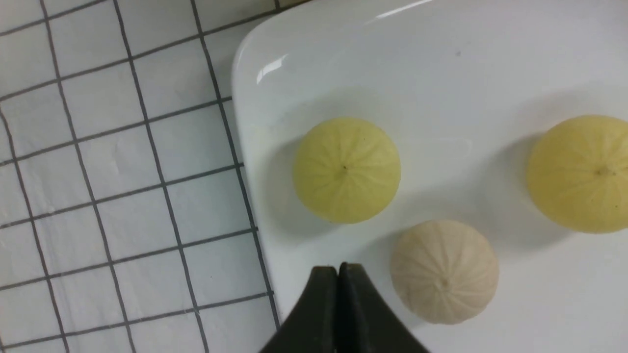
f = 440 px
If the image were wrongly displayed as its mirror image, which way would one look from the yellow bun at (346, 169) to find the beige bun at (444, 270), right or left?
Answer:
left
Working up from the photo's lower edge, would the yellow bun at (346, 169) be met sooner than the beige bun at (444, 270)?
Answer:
no
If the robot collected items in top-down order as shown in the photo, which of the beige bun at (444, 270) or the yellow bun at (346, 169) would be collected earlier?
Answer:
the yellow bun
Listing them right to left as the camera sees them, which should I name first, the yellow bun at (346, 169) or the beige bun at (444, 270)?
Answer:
the beige bun
